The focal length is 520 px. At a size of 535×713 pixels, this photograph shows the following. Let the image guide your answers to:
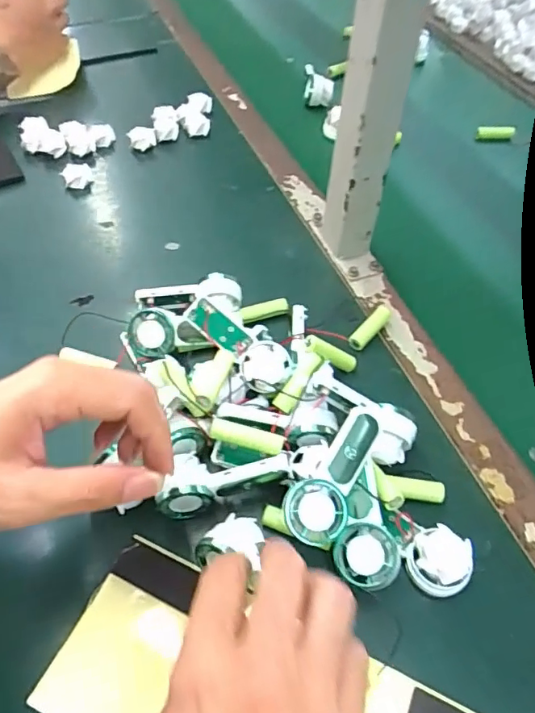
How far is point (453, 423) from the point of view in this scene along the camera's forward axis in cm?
43.3

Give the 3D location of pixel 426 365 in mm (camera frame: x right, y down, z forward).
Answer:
(143, 8, 470)

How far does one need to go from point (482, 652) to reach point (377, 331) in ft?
0.867

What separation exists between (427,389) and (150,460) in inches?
10.47

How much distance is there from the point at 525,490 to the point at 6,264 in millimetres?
541

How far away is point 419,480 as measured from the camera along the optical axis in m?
0.390

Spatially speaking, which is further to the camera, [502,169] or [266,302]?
[502,169]

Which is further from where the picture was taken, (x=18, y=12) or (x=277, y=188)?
(x=18, y=12)

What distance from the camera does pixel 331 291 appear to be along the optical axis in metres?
0.513

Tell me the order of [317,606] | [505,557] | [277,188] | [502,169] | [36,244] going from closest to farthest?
[317,606] → [505,557] → [36,244] → [277,188] → [502,169]

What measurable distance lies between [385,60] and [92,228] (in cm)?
35.1

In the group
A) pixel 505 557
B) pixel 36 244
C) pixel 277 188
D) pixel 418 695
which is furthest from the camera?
pixel 277 188

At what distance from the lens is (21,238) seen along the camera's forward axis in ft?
1.915

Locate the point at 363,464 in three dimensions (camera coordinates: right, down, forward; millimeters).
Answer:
(65, 73, 351)

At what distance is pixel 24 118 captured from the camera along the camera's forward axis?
706 millimetres

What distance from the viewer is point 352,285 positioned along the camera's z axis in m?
0.533

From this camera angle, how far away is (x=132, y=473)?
27.3cm

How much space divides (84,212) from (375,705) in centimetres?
55.7

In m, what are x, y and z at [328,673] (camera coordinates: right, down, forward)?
(0.025, 0.131, 0.215)

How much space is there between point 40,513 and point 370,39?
386 mm

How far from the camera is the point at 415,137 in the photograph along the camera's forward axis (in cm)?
72.1

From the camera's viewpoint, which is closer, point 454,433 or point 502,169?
point 454,433

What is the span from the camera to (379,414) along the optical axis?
1.236ft
